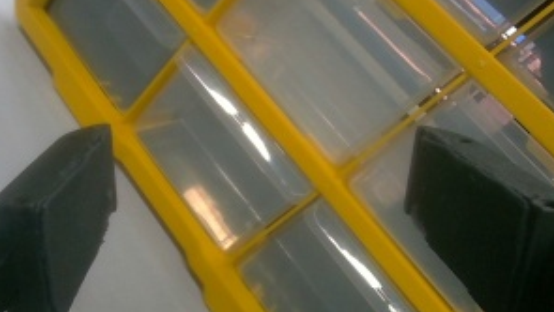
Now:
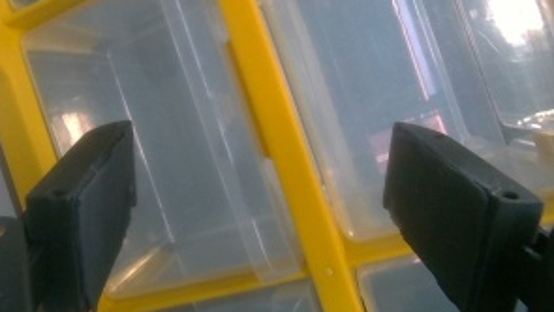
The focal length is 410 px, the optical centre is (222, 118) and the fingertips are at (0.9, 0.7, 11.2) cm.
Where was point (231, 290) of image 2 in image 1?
[281, 220]
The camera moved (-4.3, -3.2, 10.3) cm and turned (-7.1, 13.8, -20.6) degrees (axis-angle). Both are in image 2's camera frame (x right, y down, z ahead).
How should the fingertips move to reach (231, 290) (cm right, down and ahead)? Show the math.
In image 1: (281, 220)
Lens distortion: small
With the camera's turn undone = (281, 220) rotated by (7.1, -13.8, 20.6) degrees = (154, 165)
Parallax in y = 165 − 290 = -125 px
Pixels from centre = 165 − 118 = 47 px
Depth = (focal length × move down − pixels from centre × move ahead) / parallax = (410 × (-3.2) − 47 × 10.3) / (-125) = (-1312 − 484.1) / (-125) = -1796.1 / (-125) = 14.4 cm
Right of the camera = (x − centre x) × depth / focal length = (231 − 222) × 14.4 / 410 = 0.3 cm
Down from the camera = (y − centre y) × depth / focal length = (290 − 118) × 14.4 / 410 = 6.0 cm
Offset = (right, down, depth) − fingertips = (0.3, 6.0, 14.4) − (0.9, 0.7, 11.2) = (-0.6, 5.3, 3.2) cm
Would the fingertips close on that exact spot? no
